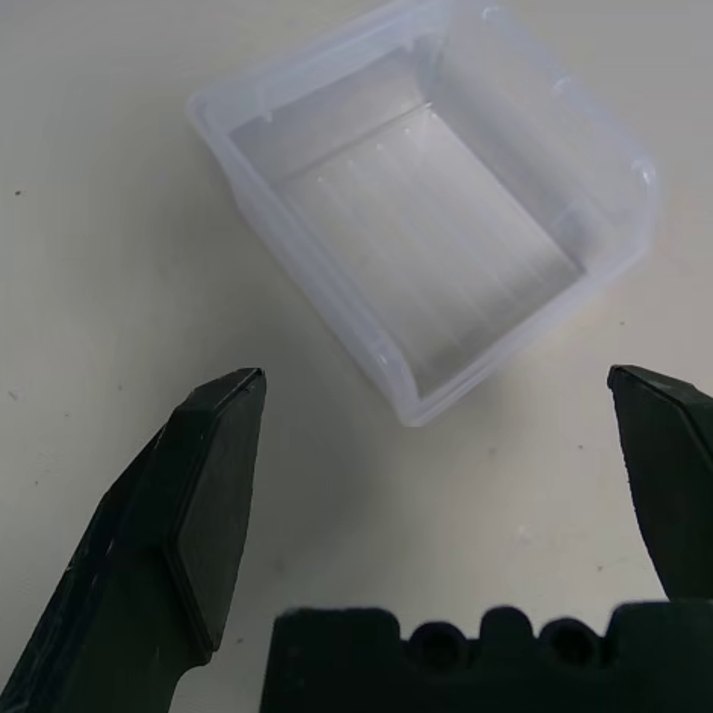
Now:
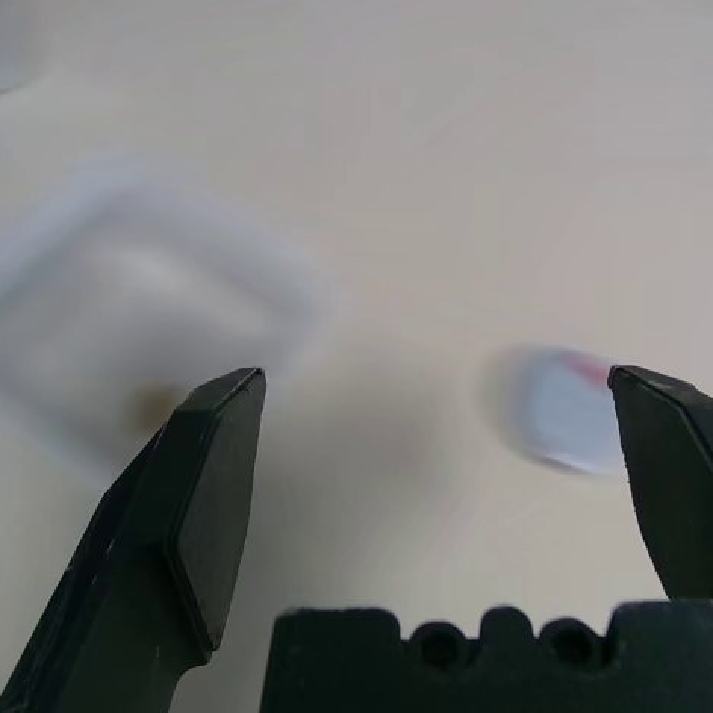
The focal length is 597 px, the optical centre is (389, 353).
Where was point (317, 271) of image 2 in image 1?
[598, 209]
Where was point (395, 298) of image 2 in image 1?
[677, 272]
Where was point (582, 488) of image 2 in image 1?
out of view
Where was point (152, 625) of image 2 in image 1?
on the gripper
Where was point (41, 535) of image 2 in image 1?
hidden
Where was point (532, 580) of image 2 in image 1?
out of view
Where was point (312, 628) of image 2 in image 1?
on the gripper
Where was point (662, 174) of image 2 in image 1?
out of view
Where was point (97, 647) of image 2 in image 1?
on the gripper
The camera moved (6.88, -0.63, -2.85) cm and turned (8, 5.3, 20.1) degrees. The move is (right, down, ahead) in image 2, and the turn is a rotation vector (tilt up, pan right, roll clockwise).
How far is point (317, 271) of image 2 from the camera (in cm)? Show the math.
Match in image 1: (598, 209)
Lens distortion: small
Corrected for the turn = (598, 209) rotated by (-8, -5.3, -20.1) degrees = (489, 246)
Shift in x = 489 - 317 = 172 px
Pixels from centre = 489 - 389 = 100 px
Depth = (focal length * move right - pixels from centre * move ahead) / shift = (597 * 6.88 - 100 * (-2.85)) / 172 = (4107.36 - (-285)) / 172 = 4392.36 / 172 = 25.5 cm
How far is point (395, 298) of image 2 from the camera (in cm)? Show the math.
Match in image 1: (677, 272)
Lens distortion: small
Corrected for the turn = (677, 272) rotated by (-8, -5.3, -20.1) degrees = (580, 276)
Shift in x = 580 - 395 = 185 px
Pixels from centre = 580 - 389 = 191 px
Depth = (focal length * move right - pixels from centre * move ahead) / shift = (597 * 6.88 - 191 * (-2.85)) / 185 = (4107.36 - (-544.35)) / 185 = 4651.71 / 185 = 25.1 cm
